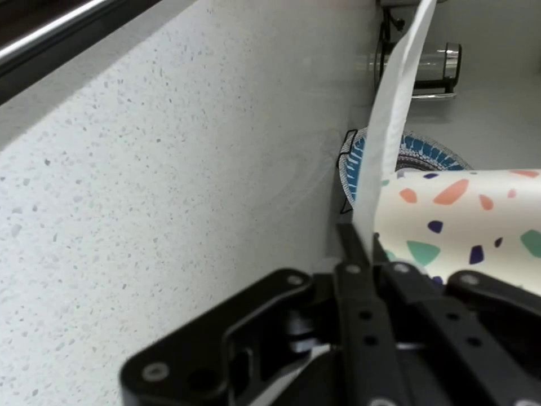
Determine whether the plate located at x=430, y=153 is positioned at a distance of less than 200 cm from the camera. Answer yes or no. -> Yes
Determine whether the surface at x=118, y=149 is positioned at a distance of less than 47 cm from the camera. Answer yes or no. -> Yes
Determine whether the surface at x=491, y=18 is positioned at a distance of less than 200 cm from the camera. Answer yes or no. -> Yes
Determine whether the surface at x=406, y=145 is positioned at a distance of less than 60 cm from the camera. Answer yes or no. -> No
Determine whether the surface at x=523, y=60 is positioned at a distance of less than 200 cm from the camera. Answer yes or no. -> Yes
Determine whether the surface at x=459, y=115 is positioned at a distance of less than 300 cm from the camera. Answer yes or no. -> Yes
